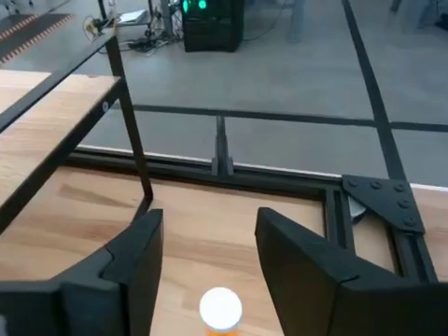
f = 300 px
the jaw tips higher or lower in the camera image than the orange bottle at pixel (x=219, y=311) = higher
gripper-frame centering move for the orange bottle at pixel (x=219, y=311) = right by 1 inch and down by 4 inches
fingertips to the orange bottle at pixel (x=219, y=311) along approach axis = 2 inches
